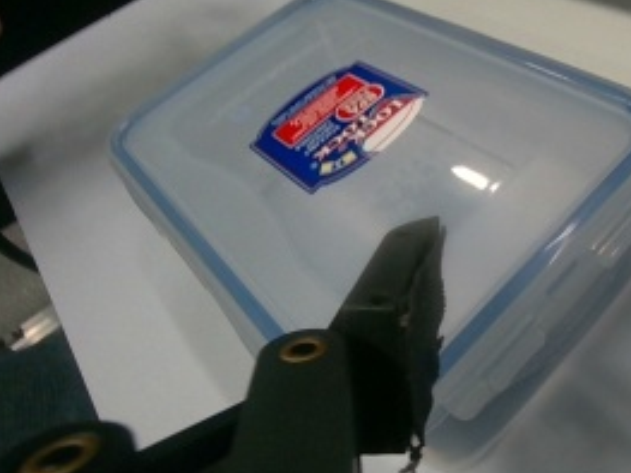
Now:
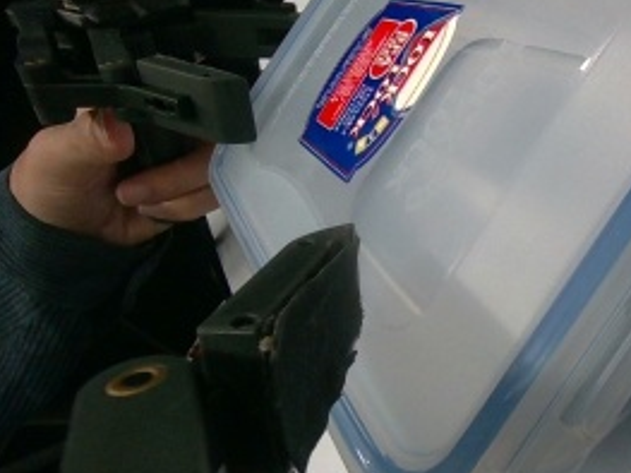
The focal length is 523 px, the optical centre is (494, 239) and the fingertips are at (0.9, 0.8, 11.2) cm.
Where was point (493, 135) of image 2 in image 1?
[450, 191]
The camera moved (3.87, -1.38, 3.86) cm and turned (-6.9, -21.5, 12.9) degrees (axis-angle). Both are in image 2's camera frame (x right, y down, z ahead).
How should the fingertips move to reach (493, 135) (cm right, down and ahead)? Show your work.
Match in image 1: (450, 191)
Lens distortion: small
Without the rotation = (450, 191) rotated by (6.9, 21.5, -12.9) degrees = (632, 112)
Shift in x = 632 - 493 = 139 px
Pixels from centre = 632 - 494 = 138 px
Depth = (focal length * move right - pixels from centre * move ahead) / shift = (523 * 3.87 - 138 * 3.86) / 139 = (2024.01 - 532.68) / 139 = 1491.33 / 139 = 10.7 cm
Right of the camera = (x - centre x) * depth / focal length = (493 - 494) * 10.7 / 523 = 0.0 cm
Down from the camera = (y - centre y) * depth / focal length = (135 - 239) * 10.7 / 523 = -2.1 cm
Offset = (right, down, depth) - fingertips = (0.0, -2.1, 10.7) - (0.9, 0.8, 11.2) = (-0.9, -2.9, -0.5) cm
Between the fingers? no
